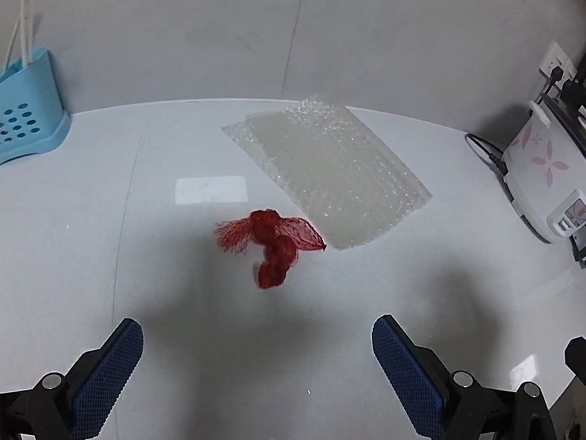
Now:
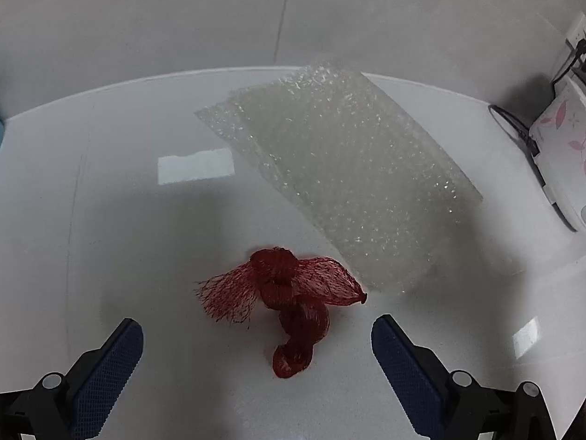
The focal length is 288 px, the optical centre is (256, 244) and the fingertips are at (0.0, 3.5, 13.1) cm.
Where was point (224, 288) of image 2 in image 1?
[232, 231]
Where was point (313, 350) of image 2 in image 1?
[287, 277]
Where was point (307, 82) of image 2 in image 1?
[303, 112]
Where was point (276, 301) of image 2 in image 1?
[263, 237]
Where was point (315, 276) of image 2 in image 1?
[291, 226]
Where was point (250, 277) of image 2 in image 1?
[248, 225]
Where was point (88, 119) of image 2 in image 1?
[141, 124]
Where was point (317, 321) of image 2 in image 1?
[289, 255]
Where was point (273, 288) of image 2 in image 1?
[263, 230]
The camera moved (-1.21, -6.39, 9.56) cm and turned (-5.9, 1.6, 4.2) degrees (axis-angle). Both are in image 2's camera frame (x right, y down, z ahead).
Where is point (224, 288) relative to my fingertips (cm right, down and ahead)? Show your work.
Match in image 1: (232, 231)
Lens distortion: small
With the camera's turn undone = (232, 231) rotated by (5.9, -1.6, -4.2) degrees = (222, 203)
Parallax in y = 203 - 288 = -85 px
Pixels from centre = 203 - 244 = -41 px
Depth = (focal length * move down - pixels from centre * move ahead) / parallax = (288 * (-6.39) - (-41) * 9.56) / (-85) = (-1840.32 - (-391.96)) / (-85) = -1448.36 / (-85) = 17.0 cm
Right of the camera = (x - centre x) * depth / focal length = (224 - 256) * 17.0 / 288 = -1.9 cm
Down from the camera = (y - centre y) * depth / focal length = (288 - 244) * 17.0 / 288 = 2.6 cm
Offset = (right, down, depth) - fingertips = (-1.9, 2.6, 17.0) - (0.0, 3.5, 13.1) = (-1.9, -0.9, 3.9) cm
If I closed now, would that point be between the fingertips? no
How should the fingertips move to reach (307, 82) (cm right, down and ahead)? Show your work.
Match in image 1: (303, 112)
Lens distortion: too large to triangulate
Depth by eye ~ 26.5 cm
Right of the camera ~ 5.4 cm
Down from the camera ~ -17.1 cm
Offset = (right, down, depth) - fingertips = (5.4, -17.1, 26.5) - (0.0, 3.5, 13.1) = (5.4, -20.6, 13.4) cm
If I closed now, would that point be between the fingertips? no
